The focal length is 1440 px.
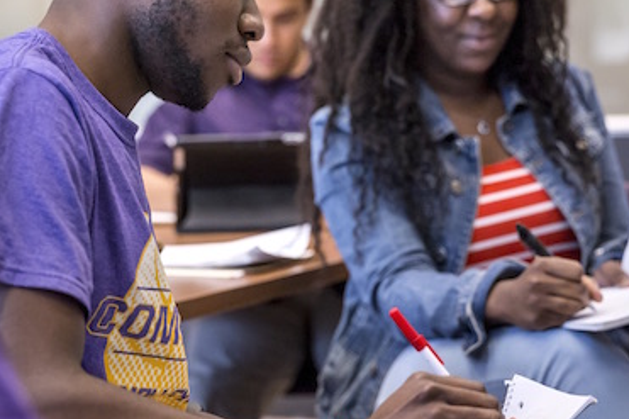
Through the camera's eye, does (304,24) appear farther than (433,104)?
Yes

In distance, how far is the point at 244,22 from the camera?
5.14ft

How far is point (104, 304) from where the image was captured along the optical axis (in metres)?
1.37

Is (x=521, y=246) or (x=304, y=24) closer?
(x=521, y=246)

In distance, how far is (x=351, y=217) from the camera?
243cm

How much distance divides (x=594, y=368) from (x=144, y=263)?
969 millimetres

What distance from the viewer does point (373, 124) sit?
8.26 ft

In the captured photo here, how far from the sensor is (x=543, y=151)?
256 centimetres

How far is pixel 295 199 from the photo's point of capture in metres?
3.00

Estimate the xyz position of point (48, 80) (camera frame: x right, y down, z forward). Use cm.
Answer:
(-25, -12, 135)

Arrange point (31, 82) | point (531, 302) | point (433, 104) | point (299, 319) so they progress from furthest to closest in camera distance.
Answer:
point (299, 319)
point (433, 104)
point (531, 302)
point (31, 82)

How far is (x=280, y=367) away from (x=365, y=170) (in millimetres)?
911

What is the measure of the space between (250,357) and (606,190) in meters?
0.96

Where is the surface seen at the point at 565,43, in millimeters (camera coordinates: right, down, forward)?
(473, -314, 2735)

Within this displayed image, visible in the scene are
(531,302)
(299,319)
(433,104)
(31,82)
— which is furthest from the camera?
(299,319)

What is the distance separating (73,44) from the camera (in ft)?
4.90

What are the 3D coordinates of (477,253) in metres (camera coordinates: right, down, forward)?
(0.27, 0.07, 2.45)

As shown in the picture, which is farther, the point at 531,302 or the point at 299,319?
the point at 299,319

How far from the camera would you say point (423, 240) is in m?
2.44

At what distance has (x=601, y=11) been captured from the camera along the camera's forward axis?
4.60 meters

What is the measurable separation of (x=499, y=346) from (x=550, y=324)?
0.09m

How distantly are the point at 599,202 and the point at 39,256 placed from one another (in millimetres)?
1531

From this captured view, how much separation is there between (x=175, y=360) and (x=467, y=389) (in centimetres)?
30
